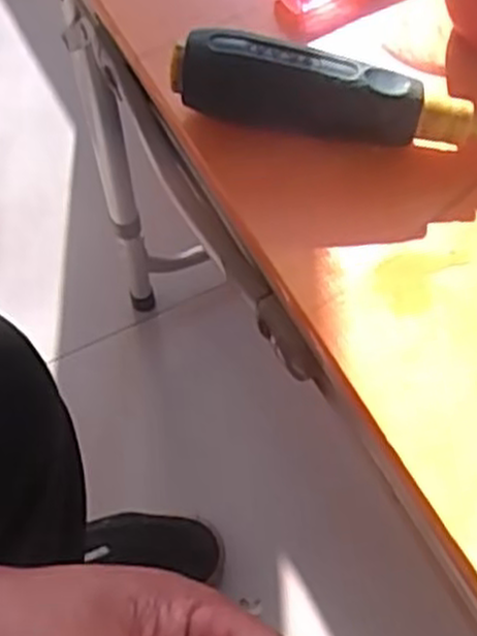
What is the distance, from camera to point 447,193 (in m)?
0.297

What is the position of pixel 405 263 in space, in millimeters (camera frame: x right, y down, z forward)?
(59, -19, 283)

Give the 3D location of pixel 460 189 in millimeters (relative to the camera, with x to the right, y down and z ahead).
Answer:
(83, -48, 298)

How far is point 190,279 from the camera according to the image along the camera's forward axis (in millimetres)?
865

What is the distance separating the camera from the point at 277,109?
301mm

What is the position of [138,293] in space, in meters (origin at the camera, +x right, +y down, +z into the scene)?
(-0.103, -0.025, 0.867)

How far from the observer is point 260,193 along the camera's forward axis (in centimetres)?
29.4

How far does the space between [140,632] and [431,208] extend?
0.173 meters

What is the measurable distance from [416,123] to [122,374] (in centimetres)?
65.4

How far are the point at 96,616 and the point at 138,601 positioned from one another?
0.013 m

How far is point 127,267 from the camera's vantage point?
33.15 inches

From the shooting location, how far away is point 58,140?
97.4 cm

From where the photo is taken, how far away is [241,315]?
89.7 centimetres

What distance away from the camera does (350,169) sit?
0.300 metres

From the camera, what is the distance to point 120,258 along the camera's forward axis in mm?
834
